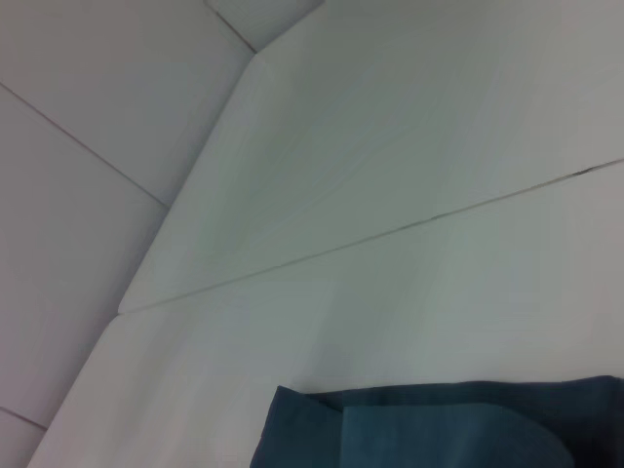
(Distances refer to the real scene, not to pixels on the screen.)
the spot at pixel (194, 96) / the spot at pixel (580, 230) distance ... 91.8 centimetres
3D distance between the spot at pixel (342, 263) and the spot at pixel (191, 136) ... 69.1 centimetres
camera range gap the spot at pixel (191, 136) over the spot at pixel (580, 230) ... 76.6 centimetres
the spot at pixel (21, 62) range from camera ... 93.4 centimetres
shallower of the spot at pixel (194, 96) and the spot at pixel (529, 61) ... The spot at pixel (529, 61)
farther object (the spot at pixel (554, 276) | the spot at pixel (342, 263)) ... The spot at pixel (342, 263)
